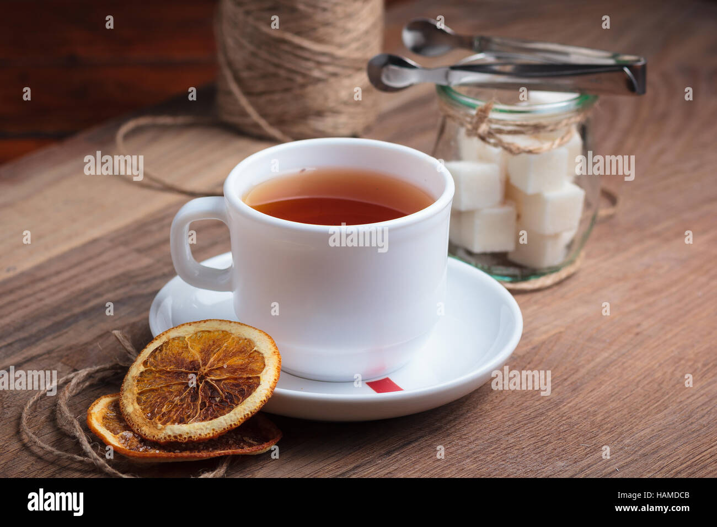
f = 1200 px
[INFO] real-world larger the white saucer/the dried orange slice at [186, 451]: the white saucer
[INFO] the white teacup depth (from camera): 16.9 inches
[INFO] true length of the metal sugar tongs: 4.8 inches
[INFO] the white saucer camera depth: 18.0 inches
